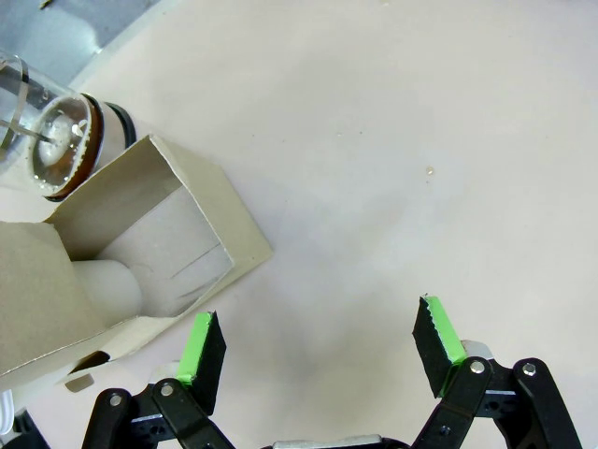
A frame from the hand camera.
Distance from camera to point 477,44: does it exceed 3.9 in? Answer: yep
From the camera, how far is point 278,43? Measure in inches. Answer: 9.9 in
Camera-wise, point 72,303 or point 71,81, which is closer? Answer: point 72,303
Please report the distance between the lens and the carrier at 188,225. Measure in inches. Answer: 10.0 in
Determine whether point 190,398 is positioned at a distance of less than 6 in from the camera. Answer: yep
